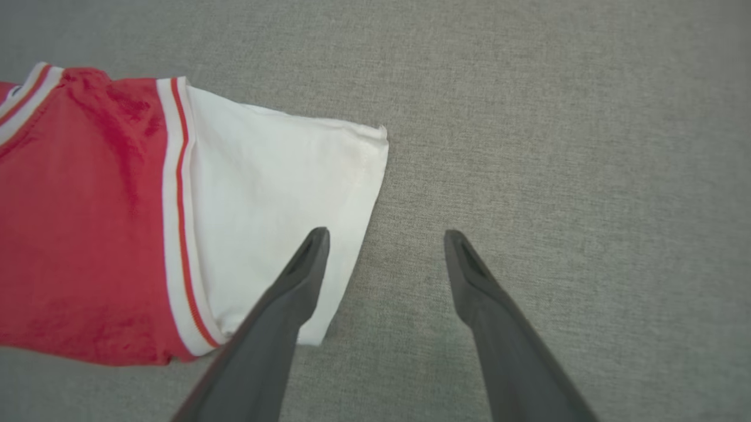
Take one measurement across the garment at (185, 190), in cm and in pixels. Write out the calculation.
Actual size ≈ 14.7 cm
Edges: (168, 359), (196, 89)
Apparent size = √((196 - 168)² + (359 - 89)²) = 271 px
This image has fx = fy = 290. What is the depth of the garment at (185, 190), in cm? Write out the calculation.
Depth = focal length · actual size / apparent size = 290 · 14.7 / 271 = 15.7 cm
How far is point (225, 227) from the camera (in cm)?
14.9
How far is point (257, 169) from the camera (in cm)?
15.3
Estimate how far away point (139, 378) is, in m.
0.156
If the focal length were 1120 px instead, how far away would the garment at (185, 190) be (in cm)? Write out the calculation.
Depth = focal length · actual size / apparent size = 1120 · 14.7 / 271 = 60.8 cm
